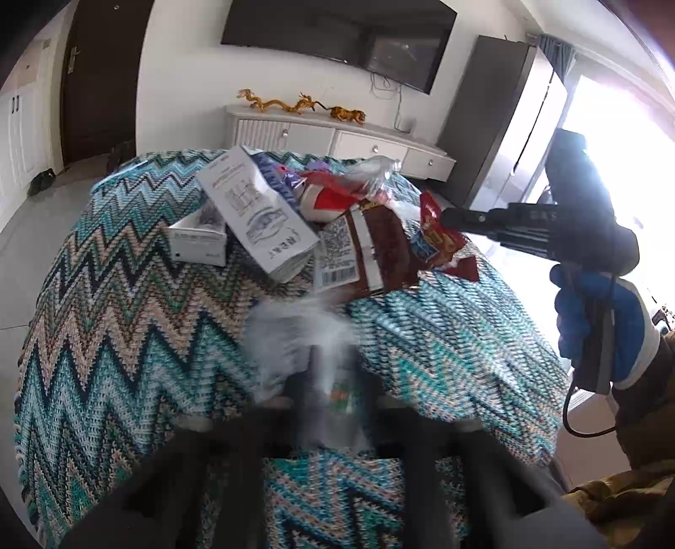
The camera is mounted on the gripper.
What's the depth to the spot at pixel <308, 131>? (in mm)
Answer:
1294mm
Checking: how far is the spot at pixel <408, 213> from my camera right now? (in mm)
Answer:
346mm
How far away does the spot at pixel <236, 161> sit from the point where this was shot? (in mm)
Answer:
212mm
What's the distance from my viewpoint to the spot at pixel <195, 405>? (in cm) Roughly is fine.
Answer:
13cm
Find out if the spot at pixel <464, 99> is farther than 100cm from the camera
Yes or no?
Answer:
Yes
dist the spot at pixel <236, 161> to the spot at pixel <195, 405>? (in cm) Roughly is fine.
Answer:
21cm
